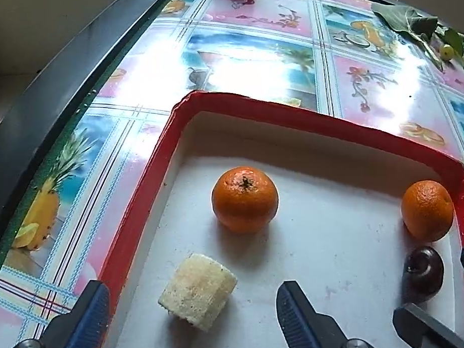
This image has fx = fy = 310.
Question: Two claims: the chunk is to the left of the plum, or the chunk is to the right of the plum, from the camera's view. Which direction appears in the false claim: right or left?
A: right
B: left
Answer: A

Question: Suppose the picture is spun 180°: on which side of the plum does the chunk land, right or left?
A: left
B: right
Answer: B

